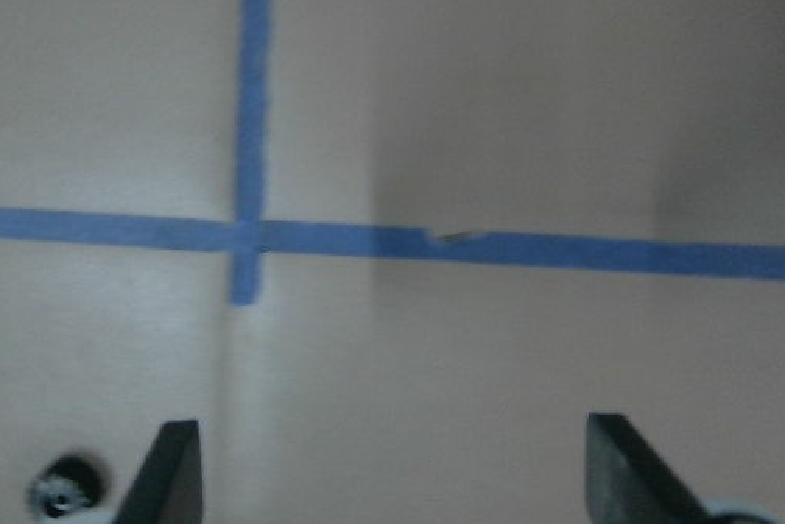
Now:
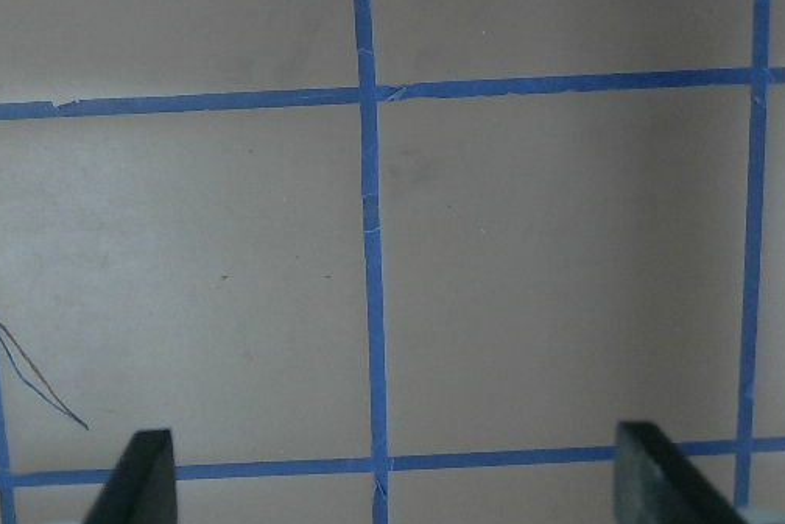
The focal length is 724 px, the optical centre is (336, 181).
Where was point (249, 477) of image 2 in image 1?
out of view
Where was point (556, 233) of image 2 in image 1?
out of view
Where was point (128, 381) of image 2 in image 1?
out of view
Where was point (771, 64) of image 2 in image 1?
out of view
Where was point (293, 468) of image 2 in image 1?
out of view
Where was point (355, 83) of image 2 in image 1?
out of view
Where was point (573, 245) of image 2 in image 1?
out of view
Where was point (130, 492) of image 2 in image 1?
on the gripper
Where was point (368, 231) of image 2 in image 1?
out of view
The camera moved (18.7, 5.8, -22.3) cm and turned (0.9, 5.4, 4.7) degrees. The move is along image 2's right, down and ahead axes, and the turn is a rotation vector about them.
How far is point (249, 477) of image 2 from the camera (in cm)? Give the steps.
In image 1: out of view, so can't triangulate
Depth ≈ 47.4 cm
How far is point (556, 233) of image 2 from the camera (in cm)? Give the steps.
In image 1: out of view, so can't triangulate
Depth ≈ 45.2 cm
